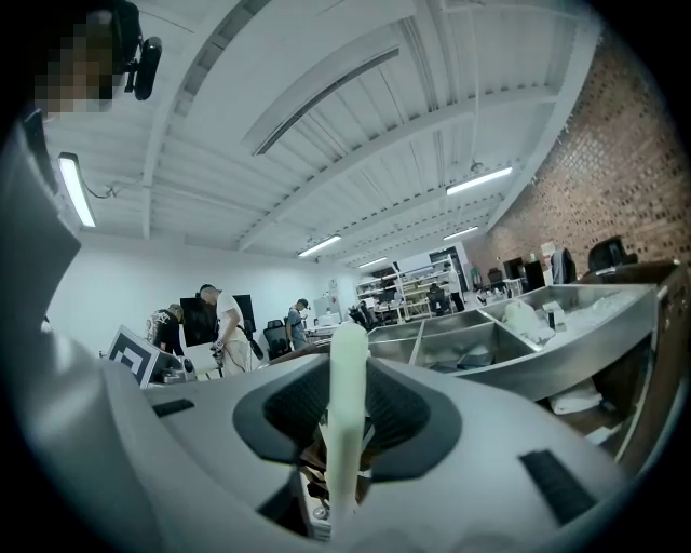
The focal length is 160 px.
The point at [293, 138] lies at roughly 1.36 m from the camera.
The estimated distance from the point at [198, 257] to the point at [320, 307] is 3.08 m.
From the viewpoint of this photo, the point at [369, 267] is 5.07 m away.
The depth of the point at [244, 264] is 3.27 m.
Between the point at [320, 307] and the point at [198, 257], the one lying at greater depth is the point at [320, 307].
